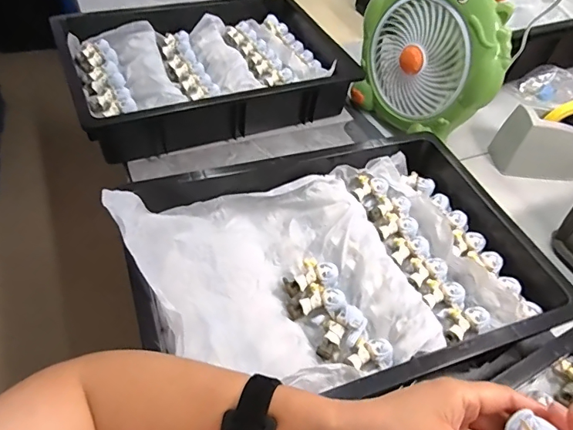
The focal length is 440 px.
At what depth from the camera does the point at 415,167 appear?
0.64 m

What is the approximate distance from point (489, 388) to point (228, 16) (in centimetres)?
80.1

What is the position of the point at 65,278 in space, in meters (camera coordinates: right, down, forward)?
(-1.025, 0.295, 2.021)

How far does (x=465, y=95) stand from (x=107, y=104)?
20.82 inches

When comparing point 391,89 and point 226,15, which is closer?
point 391,89

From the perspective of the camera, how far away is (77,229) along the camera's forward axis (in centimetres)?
220.5

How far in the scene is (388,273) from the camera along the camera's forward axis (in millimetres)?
498

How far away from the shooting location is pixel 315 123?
2.478 ft

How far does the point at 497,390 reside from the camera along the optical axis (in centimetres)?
28.8

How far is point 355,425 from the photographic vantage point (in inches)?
10.40

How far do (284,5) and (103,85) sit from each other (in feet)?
1.27

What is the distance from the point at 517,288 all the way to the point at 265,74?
0.52m

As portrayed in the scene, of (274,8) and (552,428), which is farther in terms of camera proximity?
(274,8)

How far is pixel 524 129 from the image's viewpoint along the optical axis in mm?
676

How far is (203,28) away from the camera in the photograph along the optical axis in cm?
81.8

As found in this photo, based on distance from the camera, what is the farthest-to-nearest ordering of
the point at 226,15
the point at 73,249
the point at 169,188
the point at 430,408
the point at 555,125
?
the point at 73,249, the point at 226,15, the point at 555,125, the point at 169,188, the point at 430,408

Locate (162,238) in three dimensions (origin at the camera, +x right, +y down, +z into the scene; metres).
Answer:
(-0.135, 0.025, 0.473)

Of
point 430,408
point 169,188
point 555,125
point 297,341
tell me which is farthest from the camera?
point 555,125

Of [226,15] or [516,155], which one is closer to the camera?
[516,155]

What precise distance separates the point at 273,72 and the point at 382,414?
0.62 meters

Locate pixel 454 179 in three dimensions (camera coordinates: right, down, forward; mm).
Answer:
(239, -50, 632)

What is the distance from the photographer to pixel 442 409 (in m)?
0.27

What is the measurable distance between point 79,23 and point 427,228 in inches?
27.37
